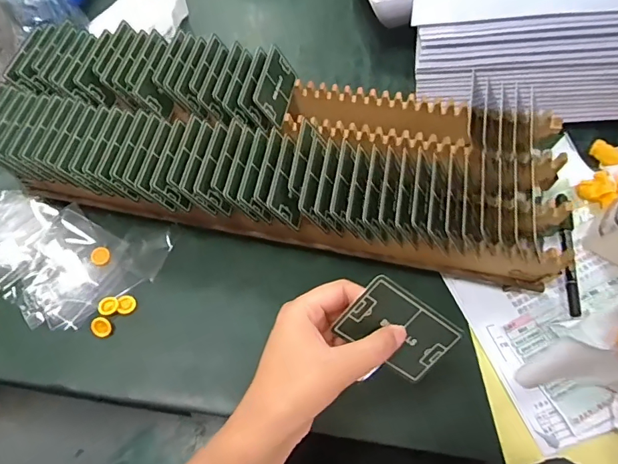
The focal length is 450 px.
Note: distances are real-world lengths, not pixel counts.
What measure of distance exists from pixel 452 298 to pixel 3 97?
1.710 ft

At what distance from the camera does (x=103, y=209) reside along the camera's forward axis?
500 mm

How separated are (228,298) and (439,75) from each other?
35.3cm

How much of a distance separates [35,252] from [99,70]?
0.21m

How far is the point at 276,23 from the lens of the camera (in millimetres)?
662

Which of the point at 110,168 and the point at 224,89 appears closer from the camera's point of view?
the point at 110,168

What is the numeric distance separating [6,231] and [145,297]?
0.19 m

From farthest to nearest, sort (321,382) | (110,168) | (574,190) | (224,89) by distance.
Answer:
(574,190) > (224,89) > (110,168) > (321,382)

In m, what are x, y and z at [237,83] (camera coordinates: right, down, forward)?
(-0.076, -0.156, 0.465)

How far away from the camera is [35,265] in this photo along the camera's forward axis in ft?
1.56

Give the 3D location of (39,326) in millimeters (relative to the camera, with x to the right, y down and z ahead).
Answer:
(-284, 100, 450)

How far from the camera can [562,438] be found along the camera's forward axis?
416mm

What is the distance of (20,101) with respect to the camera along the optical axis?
0.45 meters

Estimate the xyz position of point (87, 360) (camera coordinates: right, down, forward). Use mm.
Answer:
(-228, 132, 442)

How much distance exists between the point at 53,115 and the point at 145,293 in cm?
21.0

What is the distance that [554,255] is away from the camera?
0.42 metres

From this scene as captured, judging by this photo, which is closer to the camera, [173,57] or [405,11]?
[173,57]

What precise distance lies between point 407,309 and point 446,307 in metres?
0.18

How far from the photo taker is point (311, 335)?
0.30 metres

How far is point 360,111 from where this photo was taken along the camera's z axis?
0.50 metres

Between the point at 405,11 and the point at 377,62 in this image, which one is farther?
the point at 377,62

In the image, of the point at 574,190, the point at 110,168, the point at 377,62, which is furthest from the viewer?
the point at 377,62

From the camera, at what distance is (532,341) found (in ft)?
1.51
